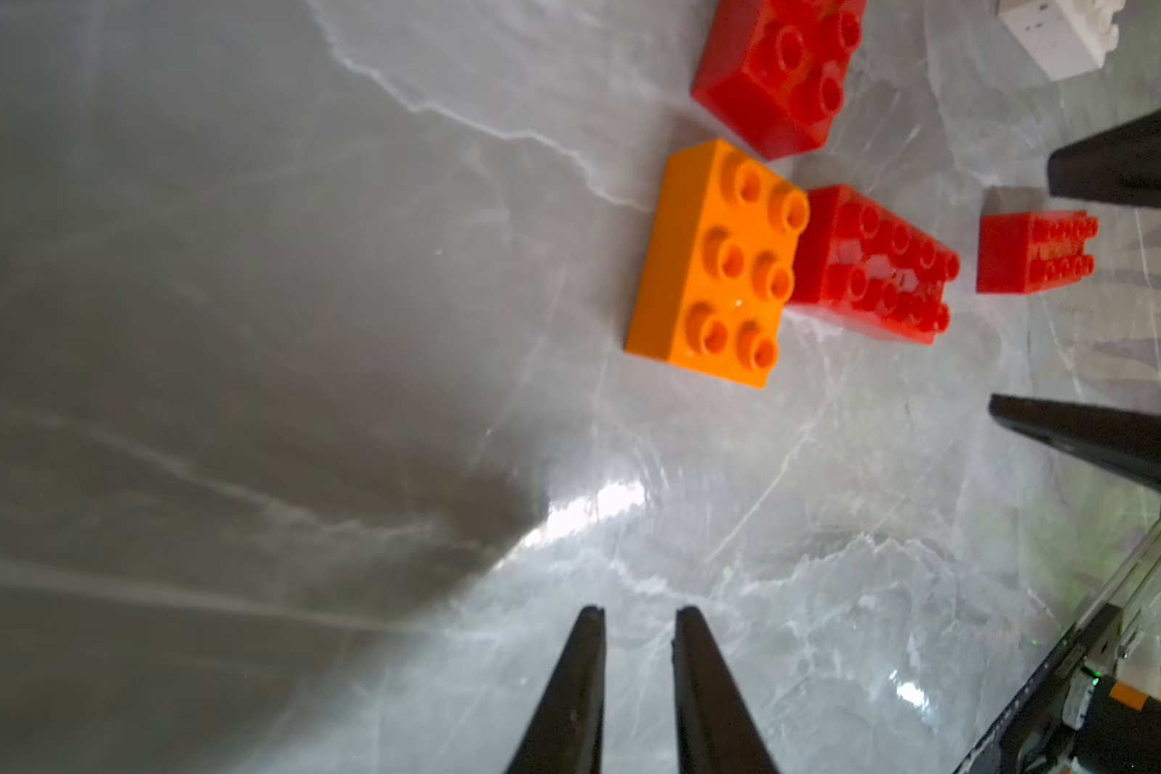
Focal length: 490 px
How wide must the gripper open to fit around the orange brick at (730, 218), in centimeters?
3.6 centimeters

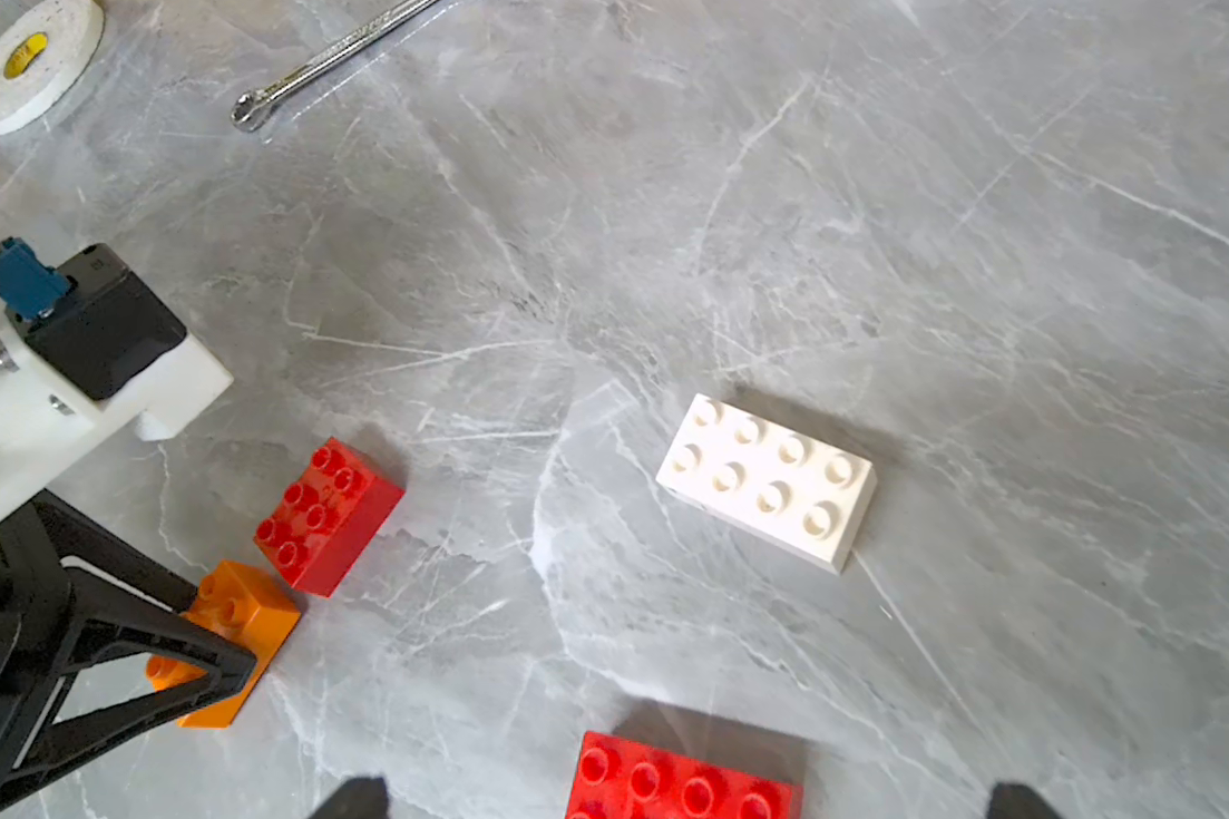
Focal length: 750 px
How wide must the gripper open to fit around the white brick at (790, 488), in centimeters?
3.2 centimeters

